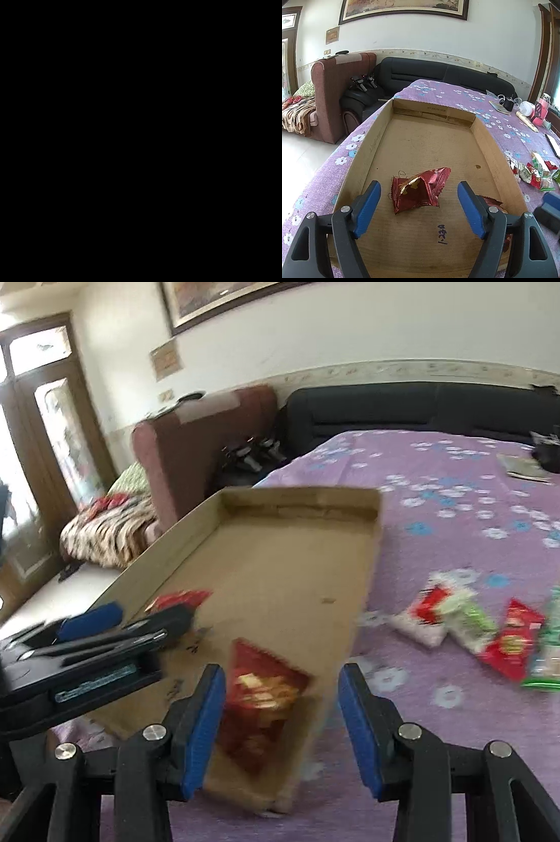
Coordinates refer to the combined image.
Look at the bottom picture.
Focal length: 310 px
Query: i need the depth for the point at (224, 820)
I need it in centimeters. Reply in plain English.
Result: The point at (224, 820) has a depth from the camera of 11.4 centimeters.
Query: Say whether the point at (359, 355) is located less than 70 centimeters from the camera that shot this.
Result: no
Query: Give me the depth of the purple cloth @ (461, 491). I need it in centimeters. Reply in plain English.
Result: The z-distance from the camera to the purple cloth @ (461, 491) is 36.8 centimeters.
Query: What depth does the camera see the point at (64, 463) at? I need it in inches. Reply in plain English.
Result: The point at (64, 463) has a depth from the camera of 95.8 inches.
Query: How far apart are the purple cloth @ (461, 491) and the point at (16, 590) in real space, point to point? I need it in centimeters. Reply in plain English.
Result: In the real scene, the purple cloth @ (461, 491) and the point at (16, 590) are separated by 311.4 centimeters, point to point.
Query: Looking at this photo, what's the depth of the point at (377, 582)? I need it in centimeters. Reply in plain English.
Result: In this image, the depth of the point at (377, 582) is roughly 25.3 centimeters.
